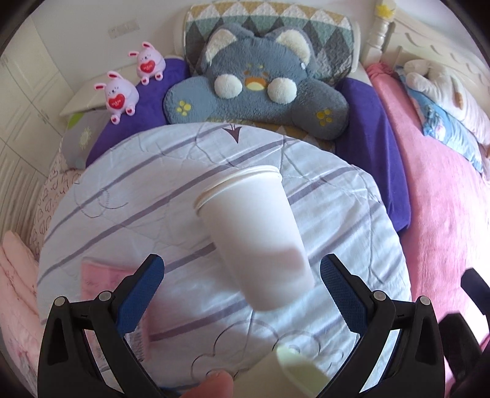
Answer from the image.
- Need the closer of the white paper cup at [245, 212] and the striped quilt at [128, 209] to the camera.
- Looks like the white paper cup.
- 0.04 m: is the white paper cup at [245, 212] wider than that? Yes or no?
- Yes.
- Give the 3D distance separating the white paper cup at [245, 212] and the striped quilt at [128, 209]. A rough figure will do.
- I get 0.15 m.
